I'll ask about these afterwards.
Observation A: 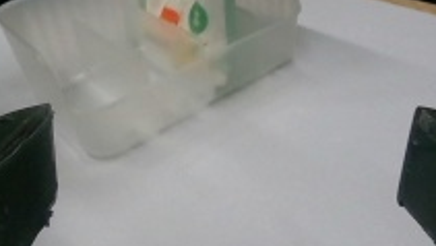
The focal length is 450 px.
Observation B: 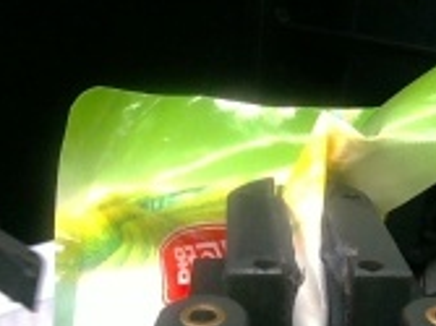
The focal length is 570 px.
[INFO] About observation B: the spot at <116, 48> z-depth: 140.7 cm
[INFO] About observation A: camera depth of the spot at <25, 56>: 32.6 cm
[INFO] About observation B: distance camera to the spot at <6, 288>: 25.2 cm
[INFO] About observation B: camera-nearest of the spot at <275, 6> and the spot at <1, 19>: the spot at <1, 19>
